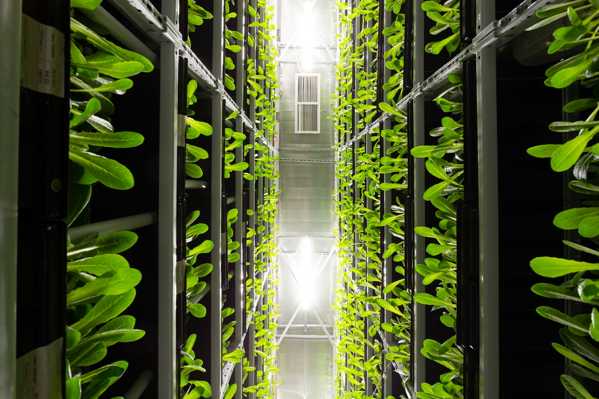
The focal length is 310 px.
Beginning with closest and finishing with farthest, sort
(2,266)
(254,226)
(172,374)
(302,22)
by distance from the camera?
(2,266) < (172,374) < (254,226) < (302,22)

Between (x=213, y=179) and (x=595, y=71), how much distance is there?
5.00 ft

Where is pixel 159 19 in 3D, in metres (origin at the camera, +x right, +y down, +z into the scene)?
(-0.47, -0.61, 1.03)

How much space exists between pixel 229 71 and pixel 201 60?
0.71m

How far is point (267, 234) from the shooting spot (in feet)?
13.4

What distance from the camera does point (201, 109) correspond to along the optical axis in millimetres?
1759

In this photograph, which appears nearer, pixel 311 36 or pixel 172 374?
pixel 172 374

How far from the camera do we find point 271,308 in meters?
4.40

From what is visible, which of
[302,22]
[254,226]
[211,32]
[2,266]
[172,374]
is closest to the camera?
[2,266]

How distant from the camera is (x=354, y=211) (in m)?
3.06

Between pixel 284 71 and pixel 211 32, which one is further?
pixel 284 71

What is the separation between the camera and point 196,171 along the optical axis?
1.35 m

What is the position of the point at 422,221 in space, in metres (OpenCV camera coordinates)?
(0.63, 0.11, 1.57)

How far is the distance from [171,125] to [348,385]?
12.8 ft

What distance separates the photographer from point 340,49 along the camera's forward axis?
4.89 meters

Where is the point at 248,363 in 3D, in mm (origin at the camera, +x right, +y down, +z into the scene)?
(-433, 1383, 2582)

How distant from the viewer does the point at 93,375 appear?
68 centimetres

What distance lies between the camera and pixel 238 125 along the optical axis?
2467 millimetres

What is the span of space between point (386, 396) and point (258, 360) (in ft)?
5.35

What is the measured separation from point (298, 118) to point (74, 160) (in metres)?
5.58

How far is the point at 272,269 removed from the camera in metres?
4.64

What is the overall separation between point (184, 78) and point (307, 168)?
4.84 meters

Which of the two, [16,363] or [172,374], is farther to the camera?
[172,374]
